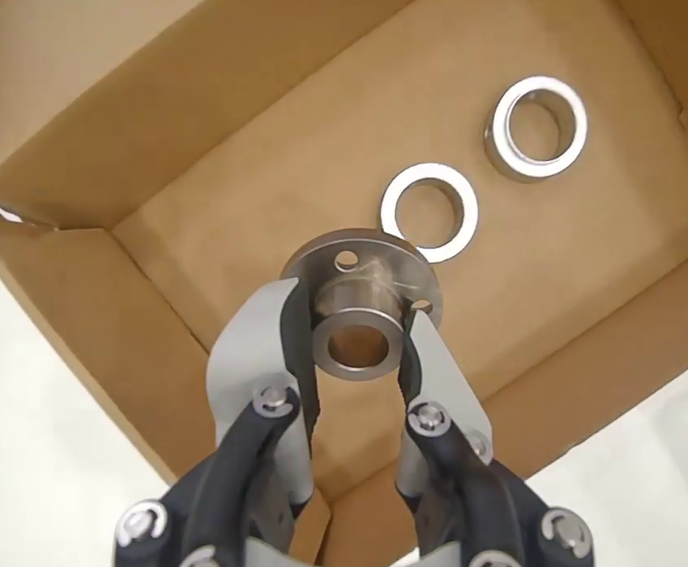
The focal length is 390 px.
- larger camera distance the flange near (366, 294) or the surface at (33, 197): surface at (33, 197)
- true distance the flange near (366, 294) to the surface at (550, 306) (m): 0.149
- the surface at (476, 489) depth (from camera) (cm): 6.9
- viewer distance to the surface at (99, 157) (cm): 17.5
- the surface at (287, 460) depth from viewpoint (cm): 8.3
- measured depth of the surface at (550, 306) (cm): 21.6
